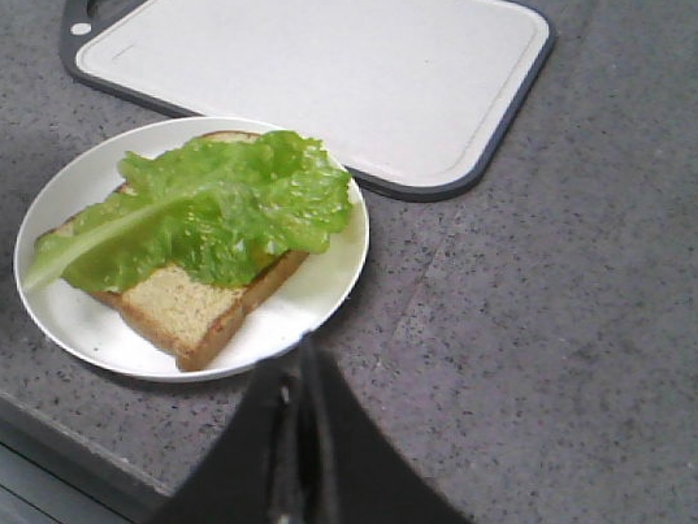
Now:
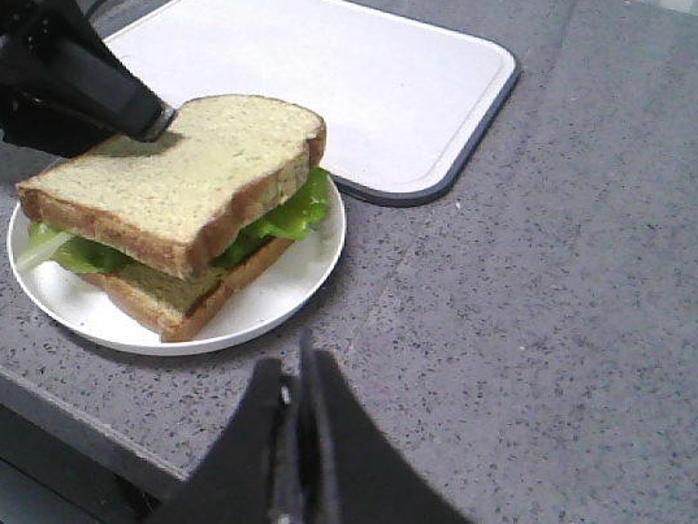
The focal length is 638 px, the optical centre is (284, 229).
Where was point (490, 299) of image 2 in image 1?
[528, 303]
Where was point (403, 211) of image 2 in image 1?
[431, 206]
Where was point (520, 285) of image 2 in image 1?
[560, 285]
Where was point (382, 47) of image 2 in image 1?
[403, 19]
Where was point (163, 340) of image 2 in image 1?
[179, 365]
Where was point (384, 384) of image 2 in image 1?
[415, 404]
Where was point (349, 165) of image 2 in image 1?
[371, 158]
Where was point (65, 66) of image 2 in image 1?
moved
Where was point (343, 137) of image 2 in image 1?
[364, 125]
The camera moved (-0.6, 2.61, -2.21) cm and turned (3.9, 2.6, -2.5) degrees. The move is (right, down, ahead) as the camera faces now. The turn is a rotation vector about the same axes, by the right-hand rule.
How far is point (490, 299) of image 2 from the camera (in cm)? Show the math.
In image 1: (528, 303)
Lens distortion: small
With the camera's turn undone = (528, 303) rotated by (-3.9, -2.6, 2.5) degrees = (493, 356)
Disparity in y = 356 - 299 = 57 px
Pixels from centre = 356 - 229 = 127 px
Depth = (focal length * move down - pixels from centre * move ahead) / disparity = (638 * 2.61 - 127 * (-2.21)) / 57 = (1665.18 - (-280.67)) / 57 = 1945.85 / 57 = 34.1 cm
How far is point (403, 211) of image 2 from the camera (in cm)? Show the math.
In image 1: (431, 206)
Lens distortion: small
With the camera's turn undone = (431, 206) rotated by (-3.9, -2.6, 2.5) degrees = (401, 255)
Disparity in y = 255 - 211 = 44 px
Pixels from centre = 255 - 229 = 26 px
Depth = (focal length * move down - pixels from centre * move ahead) / disparity = (638 * 2.61 - 26 * (-2.21)) / 44 = (1665.18 - (-57.46)) / 44 = 1722.64 / 44 = 39.2 cm
